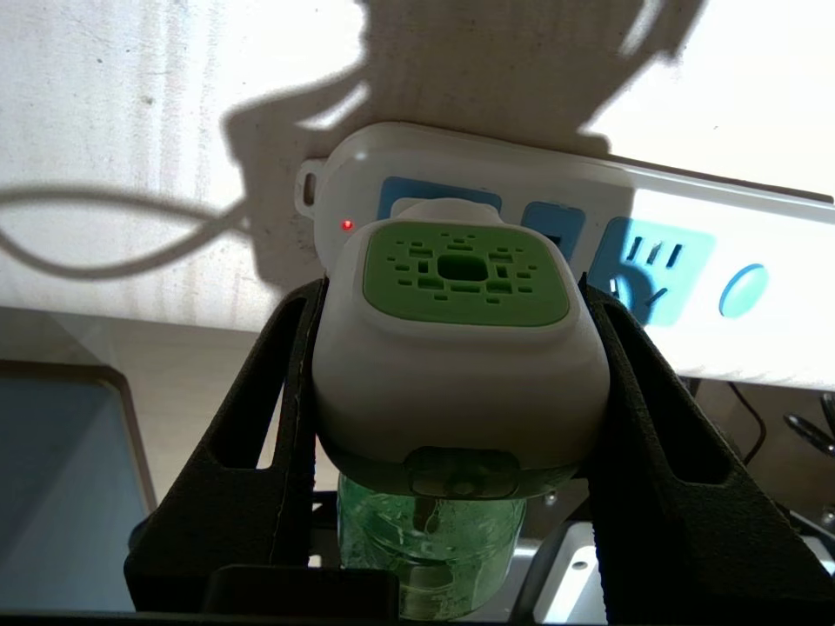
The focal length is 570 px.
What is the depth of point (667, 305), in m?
0.18
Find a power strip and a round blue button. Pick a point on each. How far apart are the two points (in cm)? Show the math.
Power strip: at (713, 269), depth ≈ 17.0 cm
Round blue button: at (742, 289), depth ≈ 17.3 cm
Offset across the image ≈ 1.2 cm
Depth offset = 17.3 − 17.0 = 0.3 cm
Distance = √(offset across the image² + depth offset²) = √(1.2² + 0.3²) = 1.2 cm
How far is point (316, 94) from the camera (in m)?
0.17
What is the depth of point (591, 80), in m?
0.17
